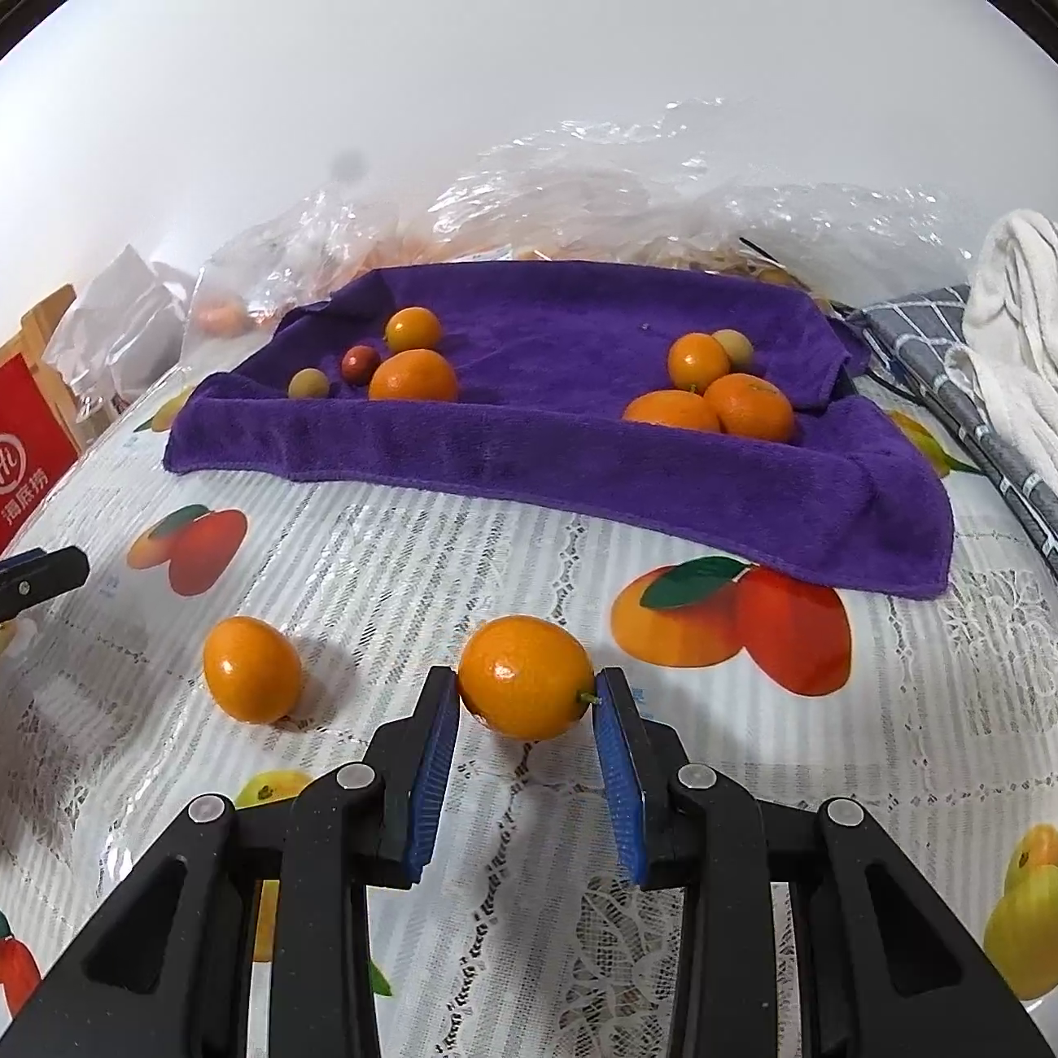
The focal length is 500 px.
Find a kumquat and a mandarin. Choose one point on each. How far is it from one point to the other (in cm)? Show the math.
Kumquat: at (526, 676), depth ≈ 11.0 cm
Mandarin: at (413, 375), depth ≈ 21.0 cm
Offset across the image ≈ 11.8 cm
Depth offset = 21.0 - 11.0 = 10.0 cm
Straight-line distance = sqrt(offset across the image^2 + depth offset^2) = sqrt(11.8^2 + 10.0^2) = 15.5 cm
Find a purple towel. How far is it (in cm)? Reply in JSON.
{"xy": [598, 473], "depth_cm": 17.9}
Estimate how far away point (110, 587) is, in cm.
19.1
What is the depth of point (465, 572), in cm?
17.8
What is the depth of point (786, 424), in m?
0.183
